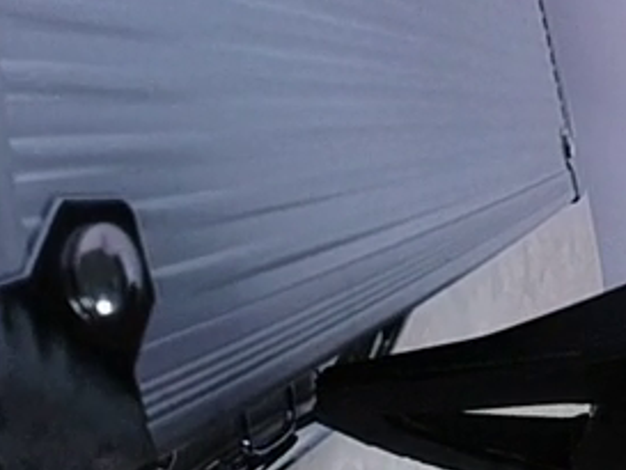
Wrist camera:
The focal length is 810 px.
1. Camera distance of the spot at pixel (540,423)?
~16.5 cm
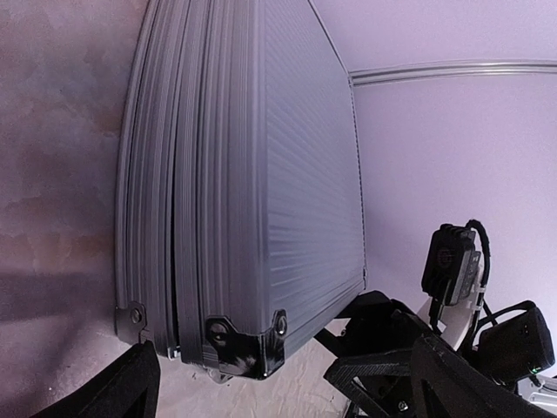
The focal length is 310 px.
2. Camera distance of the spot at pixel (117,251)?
~11.1 cm
